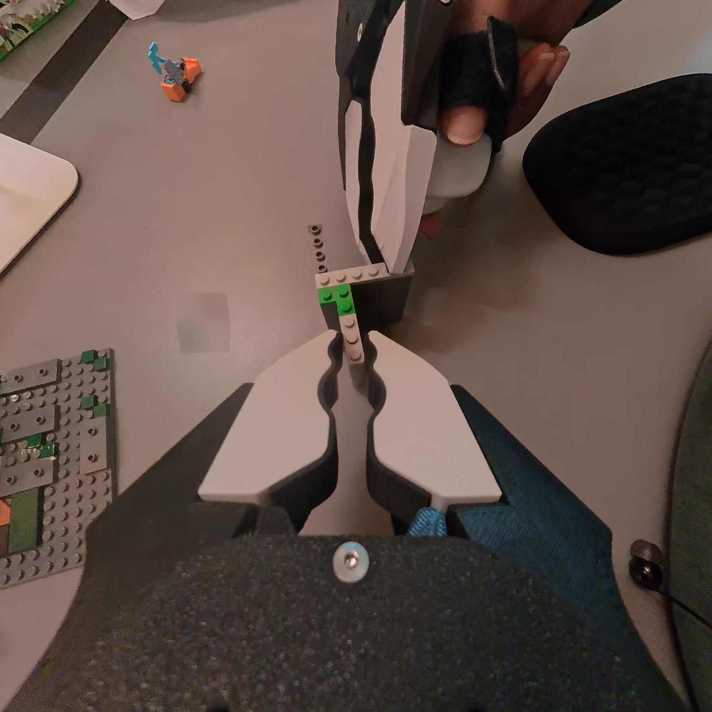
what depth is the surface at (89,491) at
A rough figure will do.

18 cm

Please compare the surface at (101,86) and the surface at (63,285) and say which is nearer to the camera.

The surface at (63,285)

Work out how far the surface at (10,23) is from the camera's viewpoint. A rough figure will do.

30 cm

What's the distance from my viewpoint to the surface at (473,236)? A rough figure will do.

22 cm

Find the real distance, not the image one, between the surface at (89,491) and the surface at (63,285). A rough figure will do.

16 cm

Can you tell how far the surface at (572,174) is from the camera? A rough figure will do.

21 cm

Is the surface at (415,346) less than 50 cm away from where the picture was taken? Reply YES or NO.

YES

